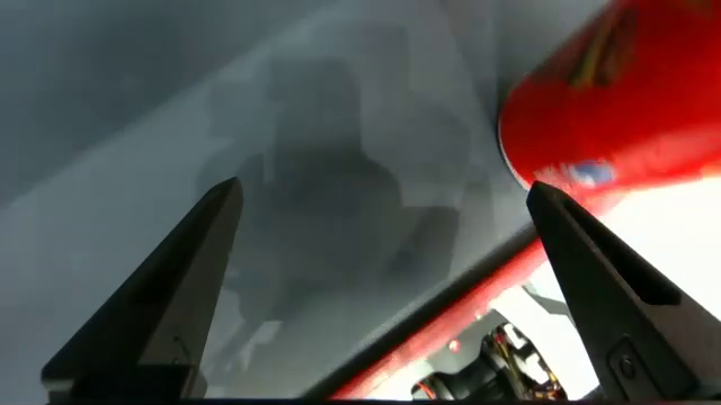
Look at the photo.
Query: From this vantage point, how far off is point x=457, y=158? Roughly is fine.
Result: Maybe 171mm.
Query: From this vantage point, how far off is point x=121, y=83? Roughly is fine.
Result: Maybe 173mm.
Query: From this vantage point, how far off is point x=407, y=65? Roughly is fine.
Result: Maybe 177mm.
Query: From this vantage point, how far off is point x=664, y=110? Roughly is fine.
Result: Maybe 97mm.
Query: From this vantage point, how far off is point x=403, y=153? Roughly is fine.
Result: Maybe 171mm.
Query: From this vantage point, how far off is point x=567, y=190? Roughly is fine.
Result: Maybe 153mm.
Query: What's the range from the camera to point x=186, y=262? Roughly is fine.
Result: Depth: 87mm.
